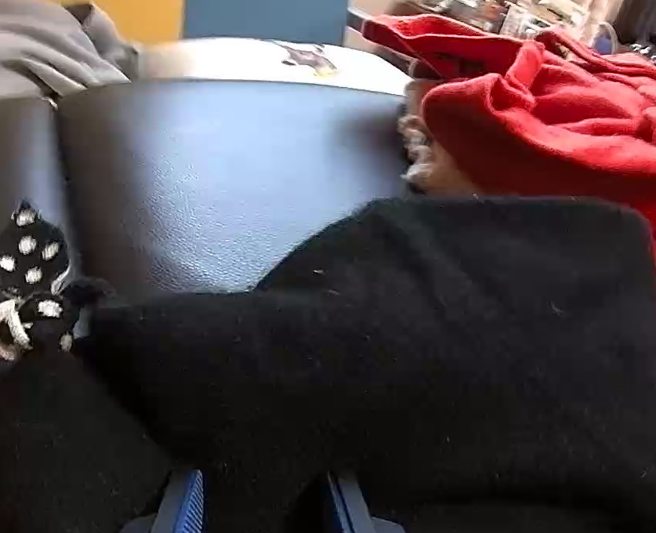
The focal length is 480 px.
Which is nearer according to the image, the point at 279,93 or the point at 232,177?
the point at 232,177

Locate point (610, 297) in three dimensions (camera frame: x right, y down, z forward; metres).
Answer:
(0.098, 0.006, 0.148)

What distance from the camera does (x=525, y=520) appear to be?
115 millimetres

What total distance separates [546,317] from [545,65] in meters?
0.33

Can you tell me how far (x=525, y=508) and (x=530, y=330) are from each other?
5.2 centimetres

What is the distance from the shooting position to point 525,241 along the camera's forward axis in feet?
0.52

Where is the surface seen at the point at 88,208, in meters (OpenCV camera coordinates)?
(-0.133, -0.037, 0.249)

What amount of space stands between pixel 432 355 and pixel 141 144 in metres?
0.27

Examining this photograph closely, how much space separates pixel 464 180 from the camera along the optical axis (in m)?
0.32

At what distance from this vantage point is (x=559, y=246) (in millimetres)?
157

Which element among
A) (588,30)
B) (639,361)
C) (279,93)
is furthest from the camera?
(588,30)

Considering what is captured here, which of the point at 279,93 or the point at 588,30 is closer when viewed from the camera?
the point at 279,93

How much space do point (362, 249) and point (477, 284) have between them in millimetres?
36

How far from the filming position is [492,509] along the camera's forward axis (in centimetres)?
11.7

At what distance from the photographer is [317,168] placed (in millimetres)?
344

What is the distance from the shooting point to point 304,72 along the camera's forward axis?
2.386 feet

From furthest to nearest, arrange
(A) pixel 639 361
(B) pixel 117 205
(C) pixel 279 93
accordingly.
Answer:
(C) pixel 279 93, (B) pixel 117 205, (A) pixel 639 361

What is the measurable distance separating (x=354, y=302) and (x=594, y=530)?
10.3 cm

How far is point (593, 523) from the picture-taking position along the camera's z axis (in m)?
0.12

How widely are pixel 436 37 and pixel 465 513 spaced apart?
1.305 ft

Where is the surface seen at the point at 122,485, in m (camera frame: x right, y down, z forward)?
(-0.048, 0.051, 0.098)

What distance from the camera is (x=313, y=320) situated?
122mm

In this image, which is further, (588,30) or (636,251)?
(588,30)
